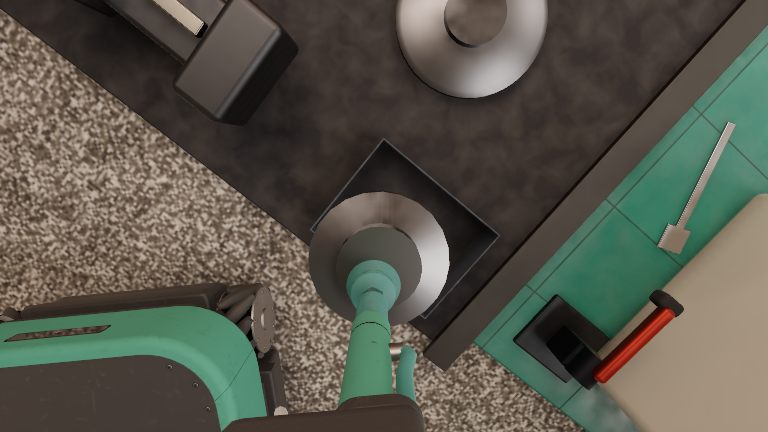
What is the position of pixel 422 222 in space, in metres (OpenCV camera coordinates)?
(0.024, 0.004, 0.233)

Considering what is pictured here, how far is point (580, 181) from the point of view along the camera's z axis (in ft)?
2.268

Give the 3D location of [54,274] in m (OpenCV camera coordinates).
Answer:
(-0.654, 0.116, 0.745)

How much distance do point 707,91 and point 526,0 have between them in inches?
14.68

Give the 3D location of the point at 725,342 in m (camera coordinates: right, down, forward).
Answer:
(0.531, 0.197, 0.583)

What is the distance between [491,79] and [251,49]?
1.297 feet

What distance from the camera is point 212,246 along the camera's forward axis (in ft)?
2.416

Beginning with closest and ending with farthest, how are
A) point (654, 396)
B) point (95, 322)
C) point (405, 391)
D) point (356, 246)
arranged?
point (405, 391)
point (356, 246)
point (95, 322)
point (654, 396)

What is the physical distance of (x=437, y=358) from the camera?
752mm

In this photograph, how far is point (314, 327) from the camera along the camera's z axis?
76.9 cm

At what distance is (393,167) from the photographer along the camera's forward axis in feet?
2.289

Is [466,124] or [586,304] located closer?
[466,124]

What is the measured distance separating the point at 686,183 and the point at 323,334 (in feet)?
2.493

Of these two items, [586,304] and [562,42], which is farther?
[586,304]

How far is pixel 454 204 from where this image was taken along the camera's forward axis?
711 mm

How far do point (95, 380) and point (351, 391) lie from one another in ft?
1.835

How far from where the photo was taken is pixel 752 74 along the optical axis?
0.670 meters

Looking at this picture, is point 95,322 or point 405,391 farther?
point 95,322

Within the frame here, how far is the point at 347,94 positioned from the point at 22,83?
58.9 cm

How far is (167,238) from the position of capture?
733 mm

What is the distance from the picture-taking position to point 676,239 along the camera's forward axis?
719 millimetres

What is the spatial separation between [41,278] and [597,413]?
117.0 centimetres

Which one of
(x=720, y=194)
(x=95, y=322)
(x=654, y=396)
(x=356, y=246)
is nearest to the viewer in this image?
(x=356, y=246)
